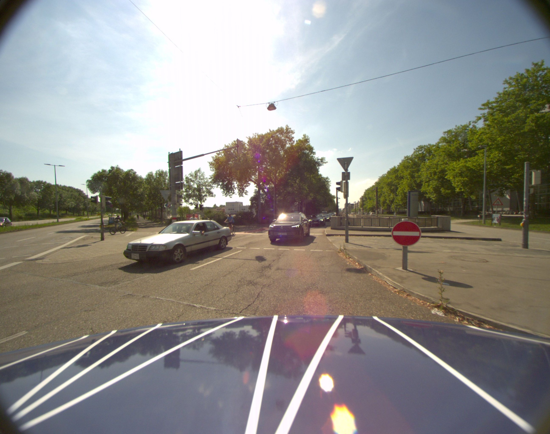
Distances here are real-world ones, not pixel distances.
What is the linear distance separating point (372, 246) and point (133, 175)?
31.2m

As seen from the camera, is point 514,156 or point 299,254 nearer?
point 299,254

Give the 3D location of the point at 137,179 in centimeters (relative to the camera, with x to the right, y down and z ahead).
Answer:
(-1998, -577, 2783)

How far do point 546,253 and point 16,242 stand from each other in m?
28.7

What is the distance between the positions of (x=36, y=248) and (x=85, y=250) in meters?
3.75

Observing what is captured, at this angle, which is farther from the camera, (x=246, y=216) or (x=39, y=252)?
(x=246, y=216)

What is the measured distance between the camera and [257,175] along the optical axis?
37.4 metres

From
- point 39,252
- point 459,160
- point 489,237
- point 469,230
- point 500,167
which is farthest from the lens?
point 459,160

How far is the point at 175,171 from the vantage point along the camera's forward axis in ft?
43.4

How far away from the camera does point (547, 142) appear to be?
801 inches

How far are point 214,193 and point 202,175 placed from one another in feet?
9.88

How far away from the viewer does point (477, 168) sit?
2358 cm

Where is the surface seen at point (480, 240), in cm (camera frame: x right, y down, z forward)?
(1095, 116, 1035)

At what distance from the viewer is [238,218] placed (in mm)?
29180

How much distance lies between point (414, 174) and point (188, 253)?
5380cm

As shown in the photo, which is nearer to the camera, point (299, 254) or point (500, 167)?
point (299, 254)

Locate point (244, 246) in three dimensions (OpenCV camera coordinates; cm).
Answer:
(-174, 147, 1053)

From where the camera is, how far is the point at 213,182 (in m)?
30.5

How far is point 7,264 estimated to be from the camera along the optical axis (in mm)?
7288

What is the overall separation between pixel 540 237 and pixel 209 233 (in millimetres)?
20113

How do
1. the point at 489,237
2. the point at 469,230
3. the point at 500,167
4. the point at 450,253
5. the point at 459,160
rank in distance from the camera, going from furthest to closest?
the point at 459,160, the point at 500,167, the point at 469,230, the point at 489,237, the point at 450,253

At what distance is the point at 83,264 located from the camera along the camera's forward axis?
23.6 ft

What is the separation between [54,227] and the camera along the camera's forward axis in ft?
88.9
